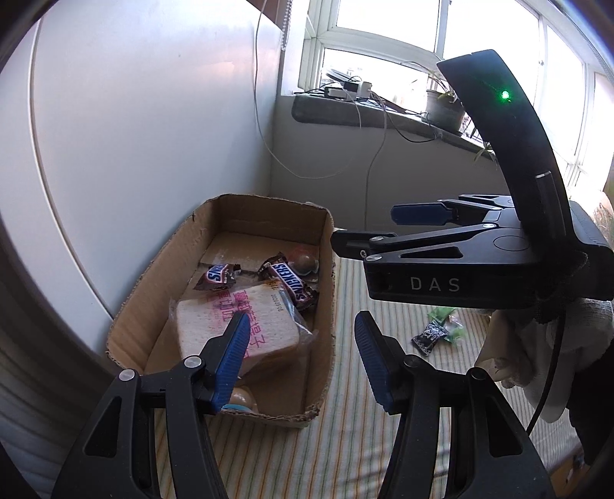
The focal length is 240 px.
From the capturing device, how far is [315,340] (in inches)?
8.16

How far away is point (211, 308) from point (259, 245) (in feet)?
0.475

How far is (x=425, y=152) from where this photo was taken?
1.854ft

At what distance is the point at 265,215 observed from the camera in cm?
32.5

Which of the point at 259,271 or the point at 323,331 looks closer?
the point at 323,331

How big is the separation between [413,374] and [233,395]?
133 millimetres

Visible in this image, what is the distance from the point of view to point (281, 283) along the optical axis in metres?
0.232

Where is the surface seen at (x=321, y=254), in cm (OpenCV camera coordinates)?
(2.4, -0.1, 30.8)

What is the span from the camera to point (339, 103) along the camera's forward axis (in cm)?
53.2

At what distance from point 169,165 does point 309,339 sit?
226 mm

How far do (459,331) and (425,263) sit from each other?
225 millimetres

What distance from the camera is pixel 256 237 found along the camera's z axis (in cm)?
33.9

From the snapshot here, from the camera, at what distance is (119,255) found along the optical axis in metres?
0.163

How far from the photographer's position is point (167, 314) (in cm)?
21.4

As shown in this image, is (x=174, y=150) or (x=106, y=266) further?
(x=174, y=150)

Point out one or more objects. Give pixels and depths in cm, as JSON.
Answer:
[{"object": "cardboard box", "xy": [329, 307], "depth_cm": 19.3}, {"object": "jelly cup", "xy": [240, 399], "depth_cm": 14.3}, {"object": "small black candy", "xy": [432, 334], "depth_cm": 23.1}, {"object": "green wrapper", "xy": [441, 313], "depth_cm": 25.7}, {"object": "bagged bread slice", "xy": [270, 320], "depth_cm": 19.3}]

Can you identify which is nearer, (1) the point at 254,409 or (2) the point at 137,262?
(1) the point at 254,409

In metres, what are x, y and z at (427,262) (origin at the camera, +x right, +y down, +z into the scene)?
(0.046, 0.003, 0.079)
